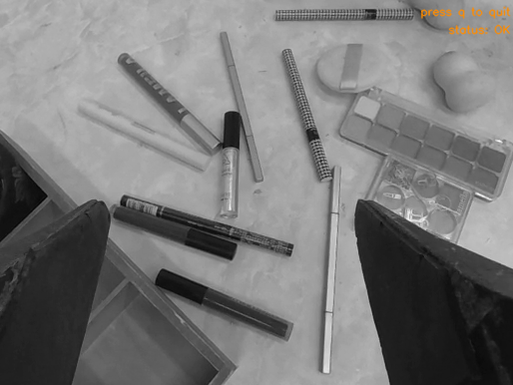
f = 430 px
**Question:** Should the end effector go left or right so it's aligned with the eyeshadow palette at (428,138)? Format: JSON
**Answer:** {"value": "right"}

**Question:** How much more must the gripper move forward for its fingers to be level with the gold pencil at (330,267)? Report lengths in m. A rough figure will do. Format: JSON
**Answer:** {"value_m": 0.06}

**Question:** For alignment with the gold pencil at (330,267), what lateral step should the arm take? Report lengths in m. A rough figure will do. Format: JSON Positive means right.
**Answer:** {"right_m": 0.07}

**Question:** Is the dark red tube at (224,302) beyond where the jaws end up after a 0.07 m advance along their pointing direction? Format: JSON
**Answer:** {"value": false}

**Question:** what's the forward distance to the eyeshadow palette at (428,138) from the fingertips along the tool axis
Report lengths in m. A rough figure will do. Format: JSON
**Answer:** {"value_m": 0.16}

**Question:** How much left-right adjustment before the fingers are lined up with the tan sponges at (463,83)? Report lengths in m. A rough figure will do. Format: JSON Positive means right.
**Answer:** {"right_m": 0.19}

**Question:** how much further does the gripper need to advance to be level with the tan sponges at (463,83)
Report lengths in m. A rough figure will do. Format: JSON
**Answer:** {"value_m": 0.19}

